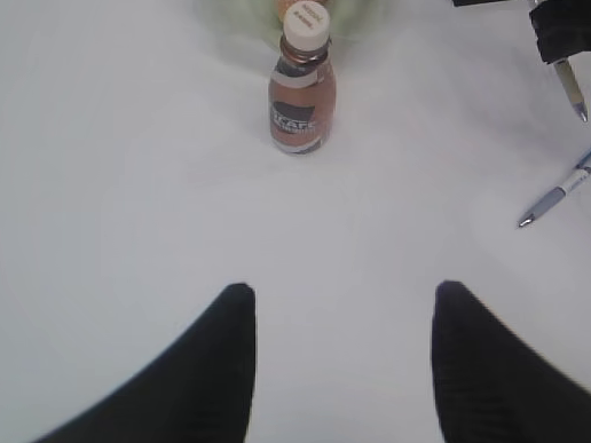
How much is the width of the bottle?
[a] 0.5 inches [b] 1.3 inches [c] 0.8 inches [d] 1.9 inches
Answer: d
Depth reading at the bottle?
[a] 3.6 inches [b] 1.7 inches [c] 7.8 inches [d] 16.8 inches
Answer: d
